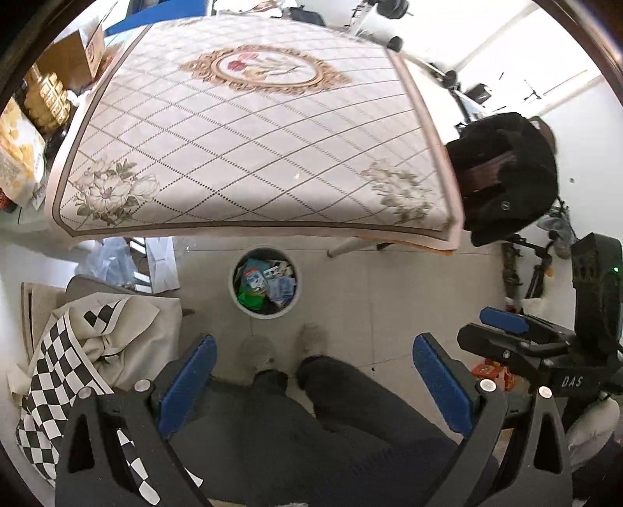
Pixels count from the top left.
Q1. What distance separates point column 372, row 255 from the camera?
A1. 48.6 inches

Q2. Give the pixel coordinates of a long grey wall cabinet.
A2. Long grey wall cabinet not visible

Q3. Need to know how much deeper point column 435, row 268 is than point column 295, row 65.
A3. 37.8 inches

